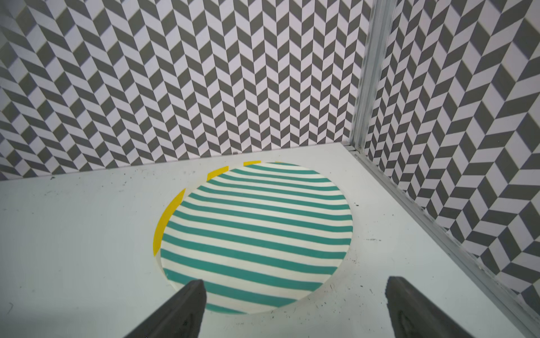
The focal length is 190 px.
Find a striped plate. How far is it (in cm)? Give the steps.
Position in the image: (257, 228)
Endpoints: (160, 266), (349, 207)
Size in the image = sqrt((349 - 160)^2 + (266 - 207)^2) = 198 px
Physical size ≈ 26.4 cm
Depth = focal length * physical size / size in the image = 190 * 26.4 / 198 = 25.3 cm
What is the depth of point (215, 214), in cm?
28.7
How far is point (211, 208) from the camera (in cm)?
29.8
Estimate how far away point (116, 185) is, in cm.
35.4
